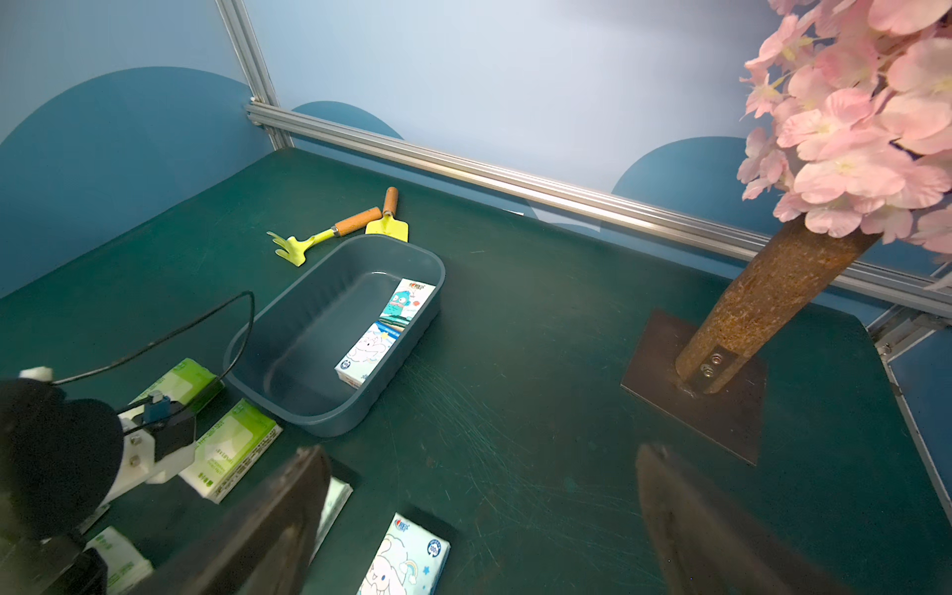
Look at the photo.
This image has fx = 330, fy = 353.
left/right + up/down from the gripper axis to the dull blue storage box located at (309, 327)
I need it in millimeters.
221mm left and 157mm down.

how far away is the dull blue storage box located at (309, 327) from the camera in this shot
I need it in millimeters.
435mm.

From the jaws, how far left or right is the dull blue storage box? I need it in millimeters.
221mm left.

